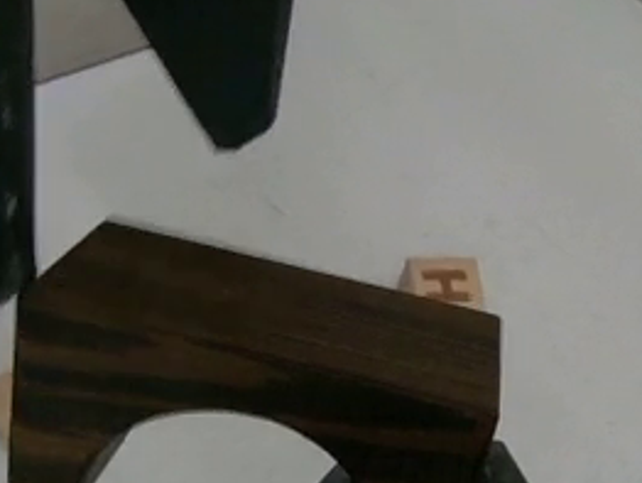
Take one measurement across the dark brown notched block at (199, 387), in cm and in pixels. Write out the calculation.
Physical span ≈ 5.9 cm
Endpoints: (16, 344), (483, 456)
Span in the image = √((483 − 16)² + (456 − 344)²) = 480 px
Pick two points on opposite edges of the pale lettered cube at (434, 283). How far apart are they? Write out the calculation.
Physical span ≈ 3.2 cm
Endpoints: (400, 283), (479, 283)
Span in the image = 479 − 400 = 79 px
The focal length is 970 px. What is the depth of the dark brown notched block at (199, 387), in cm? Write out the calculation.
Depth = focal length × physical span / span in the image = 970 × 5.9 / 480 = 11.9 cm
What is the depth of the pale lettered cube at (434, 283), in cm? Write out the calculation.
Depth = focal length × physical span / span in the image = 970 × 3.2 / 79 = 39.3 cm
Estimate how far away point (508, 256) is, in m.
0.443
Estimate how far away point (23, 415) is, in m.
0.120
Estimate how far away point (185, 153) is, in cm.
42.6
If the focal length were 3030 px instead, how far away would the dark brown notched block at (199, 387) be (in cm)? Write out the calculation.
Depth = focal length × physical span / span in the image = 3030 × 5.9 / 480 = 37.2 cm
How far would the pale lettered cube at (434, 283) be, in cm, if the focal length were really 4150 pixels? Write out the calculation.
Depth = focal length × physical span / span in the image = 4150 × 3.2 / 79 = 168.1 cm
